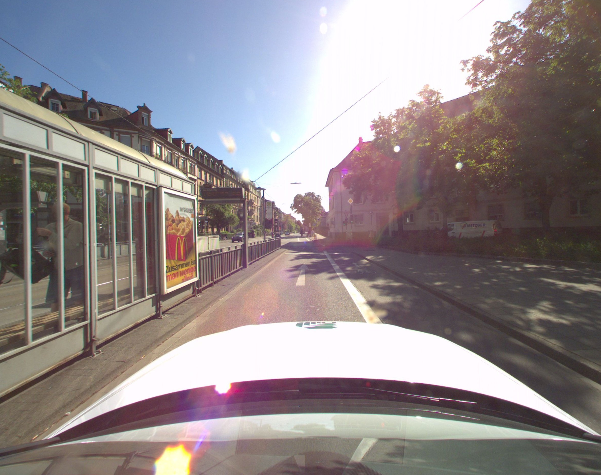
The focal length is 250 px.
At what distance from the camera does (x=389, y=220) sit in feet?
109

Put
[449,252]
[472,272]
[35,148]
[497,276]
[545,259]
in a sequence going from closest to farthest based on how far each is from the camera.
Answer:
[35,148], [497,276], [472,272], [545,259], [449,252]

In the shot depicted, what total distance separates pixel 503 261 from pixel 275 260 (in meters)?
9.94

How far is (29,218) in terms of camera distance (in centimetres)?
248

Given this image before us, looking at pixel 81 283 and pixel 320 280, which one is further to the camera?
pixel 320 280

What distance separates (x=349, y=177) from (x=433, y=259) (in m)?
21.1

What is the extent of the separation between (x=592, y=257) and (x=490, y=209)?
74.2 feet

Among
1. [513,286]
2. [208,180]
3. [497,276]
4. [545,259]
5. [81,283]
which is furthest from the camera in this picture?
[208,180]

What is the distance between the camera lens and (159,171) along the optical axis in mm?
4459

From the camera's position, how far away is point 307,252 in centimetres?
1826

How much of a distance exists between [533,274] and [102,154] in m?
9.49

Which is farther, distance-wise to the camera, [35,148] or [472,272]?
[472,272]

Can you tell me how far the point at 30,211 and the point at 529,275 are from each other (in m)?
9.43

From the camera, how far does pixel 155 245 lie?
4344mm

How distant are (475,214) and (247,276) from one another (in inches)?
1121

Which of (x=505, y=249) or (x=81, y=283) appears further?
(x=505, y=249)

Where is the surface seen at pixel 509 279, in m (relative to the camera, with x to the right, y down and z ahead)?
(5.37, 1.06, 6.08)

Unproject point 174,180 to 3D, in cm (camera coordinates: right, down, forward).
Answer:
(-246, -111, 494)

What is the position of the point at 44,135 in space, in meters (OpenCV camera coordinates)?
(-2.59, -1.02, 2.60)

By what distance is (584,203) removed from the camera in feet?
66.4

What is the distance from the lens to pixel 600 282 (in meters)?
5.17

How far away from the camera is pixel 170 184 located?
189 inches

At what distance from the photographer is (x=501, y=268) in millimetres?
7447
